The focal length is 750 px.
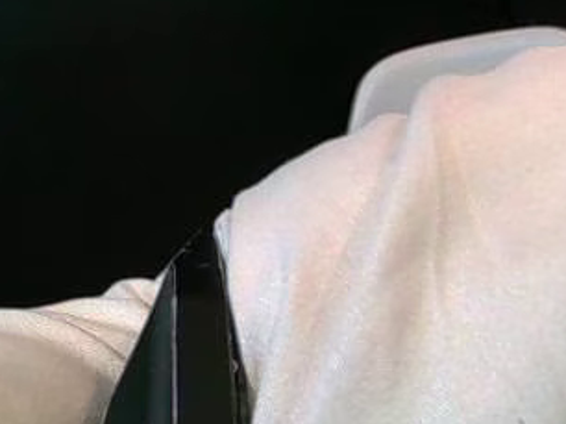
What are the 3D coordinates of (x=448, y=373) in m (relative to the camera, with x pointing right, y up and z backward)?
(0.014, -0.014, -0.071)

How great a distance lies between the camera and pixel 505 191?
83 mm

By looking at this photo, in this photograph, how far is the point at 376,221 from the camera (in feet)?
0.276

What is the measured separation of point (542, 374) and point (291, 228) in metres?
0.034

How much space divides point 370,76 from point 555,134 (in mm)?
619

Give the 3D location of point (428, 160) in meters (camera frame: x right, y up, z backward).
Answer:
(0.016, 0.006, -0.090)

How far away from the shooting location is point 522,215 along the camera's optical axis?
0.262 ft

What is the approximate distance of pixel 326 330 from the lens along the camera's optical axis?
7.6 centimetres

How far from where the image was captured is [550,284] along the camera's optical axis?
2.88 inches

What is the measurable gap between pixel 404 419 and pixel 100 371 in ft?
0.153

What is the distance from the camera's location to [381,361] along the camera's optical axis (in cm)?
7.2

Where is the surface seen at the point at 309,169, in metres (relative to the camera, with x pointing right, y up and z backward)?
(0.004, 0.006, -0.109)

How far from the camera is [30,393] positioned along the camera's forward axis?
8.6cm

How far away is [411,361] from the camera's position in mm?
72

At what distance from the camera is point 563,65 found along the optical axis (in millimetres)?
101

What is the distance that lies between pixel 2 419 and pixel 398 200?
0.049 meters
